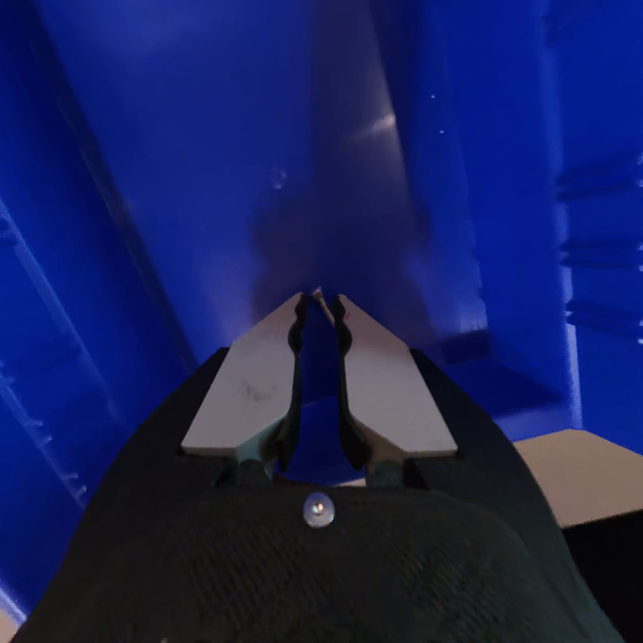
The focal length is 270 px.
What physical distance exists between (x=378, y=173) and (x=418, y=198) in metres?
0.025

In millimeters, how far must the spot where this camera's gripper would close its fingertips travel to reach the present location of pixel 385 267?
40

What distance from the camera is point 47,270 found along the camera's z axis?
0.108 m

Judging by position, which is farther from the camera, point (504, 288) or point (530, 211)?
point (504, 288)

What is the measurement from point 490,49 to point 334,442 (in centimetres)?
18.0

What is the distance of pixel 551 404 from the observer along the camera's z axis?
0.120 meters

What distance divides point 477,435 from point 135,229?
0.182 metres

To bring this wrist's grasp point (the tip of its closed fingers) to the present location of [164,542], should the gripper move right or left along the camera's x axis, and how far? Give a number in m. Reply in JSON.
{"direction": "left", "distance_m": 0.026}

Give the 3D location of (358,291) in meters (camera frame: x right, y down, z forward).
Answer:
(0.022, -0.017, 0.157)

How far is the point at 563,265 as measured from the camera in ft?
0.333

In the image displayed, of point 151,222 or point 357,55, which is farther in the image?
point 151,222

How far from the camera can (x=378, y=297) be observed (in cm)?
15.8

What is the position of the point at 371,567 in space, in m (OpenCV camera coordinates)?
(0.008, 0.039, 0.043)

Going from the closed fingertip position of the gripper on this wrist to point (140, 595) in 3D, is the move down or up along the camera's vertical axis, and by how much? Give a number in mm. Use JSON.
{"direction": "down", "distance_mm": 56}

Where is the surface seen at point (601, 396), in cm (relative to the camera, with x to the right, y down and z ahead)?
(10.8, 2.9, 10.4)

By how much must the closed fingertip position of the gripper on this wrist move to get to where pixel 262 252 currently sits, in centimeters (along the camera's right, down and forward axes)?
(-3.3, -2.4, 0.0)

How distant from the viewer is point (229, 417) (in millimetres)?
71

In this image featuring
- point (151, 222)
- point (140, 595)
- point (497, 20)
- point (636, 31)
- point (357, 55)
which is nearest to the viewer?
point (140, 595)

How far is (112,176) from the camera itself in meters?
0.142

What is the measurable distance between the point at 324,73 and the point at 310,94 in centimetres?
1.1

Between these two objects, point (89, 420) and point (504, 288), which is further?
point (504, 288)

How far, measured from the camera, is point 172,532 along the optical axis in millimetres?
47

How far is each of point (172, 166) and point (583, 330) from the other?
0.200 meters

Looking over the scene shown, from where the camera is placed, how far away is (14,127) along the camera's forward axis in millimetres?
110

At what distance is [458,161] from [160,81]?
152 mm

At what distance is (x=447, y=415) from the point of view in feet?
0.236

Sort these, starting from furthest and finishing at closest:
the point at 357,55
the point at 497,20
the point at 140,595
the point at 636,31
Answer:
the point at 357,55 > the point at 497,20 > the point at 636,31 > the point at 140,595
